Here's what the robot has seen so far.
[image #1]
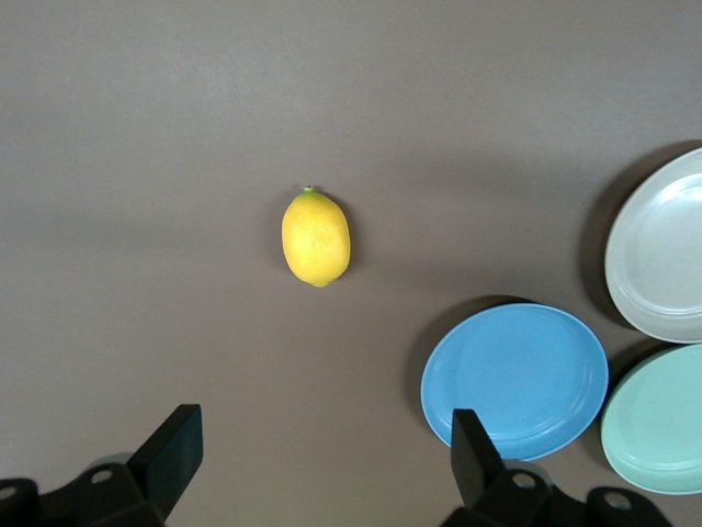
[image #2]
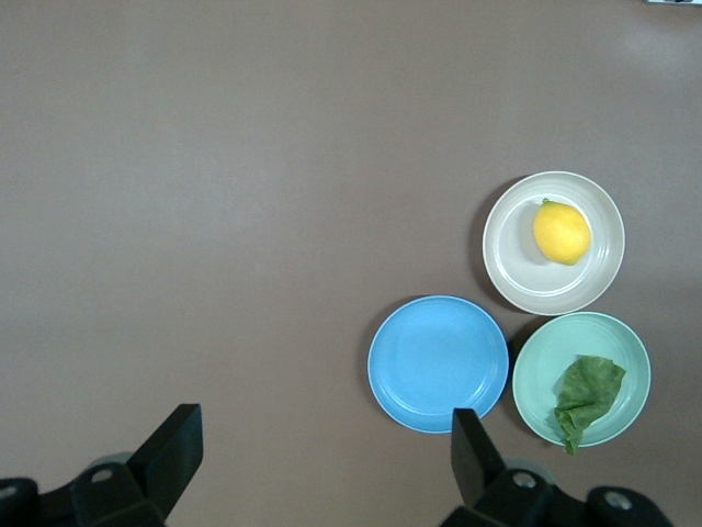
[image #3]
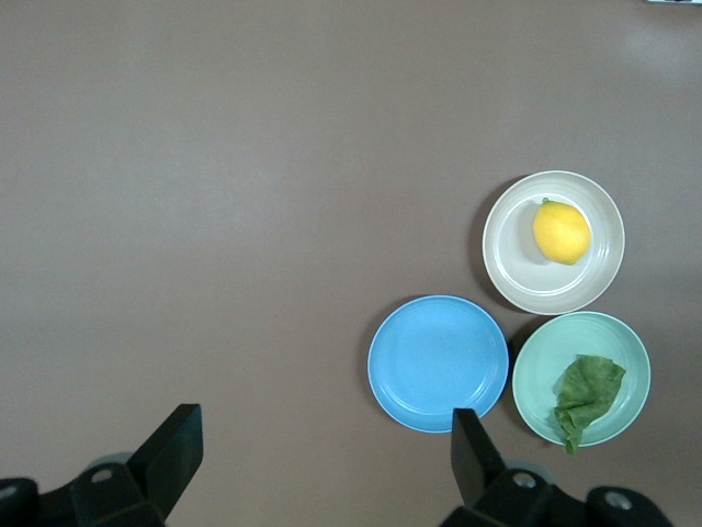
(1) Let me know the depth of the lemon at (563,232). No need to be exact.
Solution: approx. 546 mm
